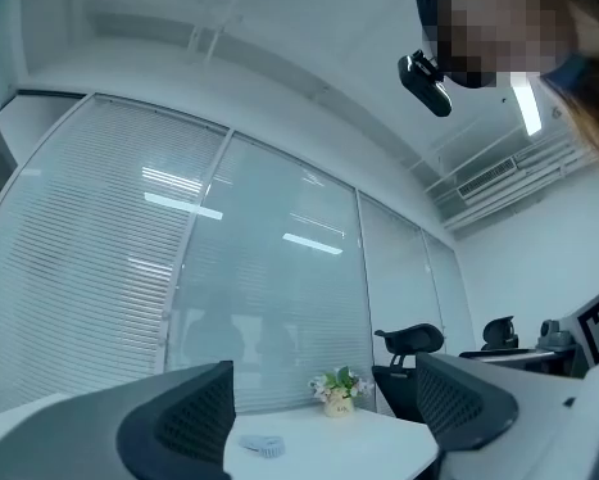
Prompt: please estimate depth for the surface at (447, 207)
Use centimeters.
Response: 281.6 cm

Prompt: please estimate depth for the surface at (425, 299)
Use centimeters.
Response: 152.5 cm

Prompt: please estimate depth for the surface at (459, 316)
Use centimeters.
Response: 180.0 cm

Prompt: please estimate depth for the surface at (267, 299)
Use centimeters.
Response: 88.0 cm

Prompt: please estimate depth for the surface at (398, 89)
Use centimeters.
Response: 167.5 cm

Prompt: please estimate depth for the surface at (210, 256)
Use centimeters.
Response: 84.4 cm

